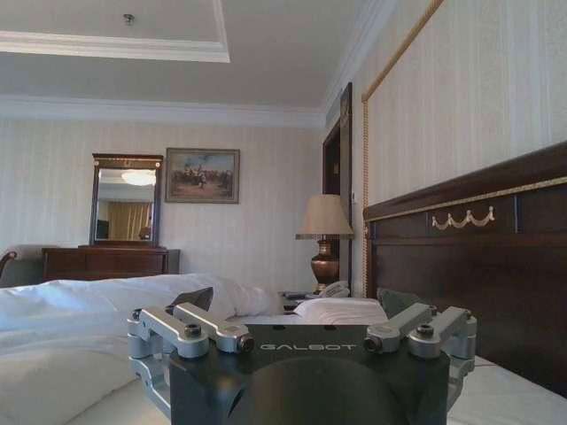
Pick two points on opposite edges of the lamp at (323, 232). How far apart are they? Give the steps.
Actual size: about 53.3 cm
Edges: (310, 198), (338, 270)
Size in pixels = sqrt((338 - 310)^2 + (270 - 198)^2) = 77 px
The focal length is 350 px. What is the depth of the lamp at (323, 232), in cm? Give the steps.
Distance = focal length * actual size / size in pixels = 350 * 53.3 / 77 = 242.3 cm
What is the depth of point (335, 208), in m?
2.366
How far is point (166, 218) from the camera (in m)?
3.545
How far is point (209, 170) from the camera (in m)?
3.604
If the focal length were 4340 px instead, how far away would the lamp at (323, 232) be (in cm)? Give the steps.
Distance = focal length * actual size / size in pixels = 4340 * 53.3 / 77 = 3004.2 cm
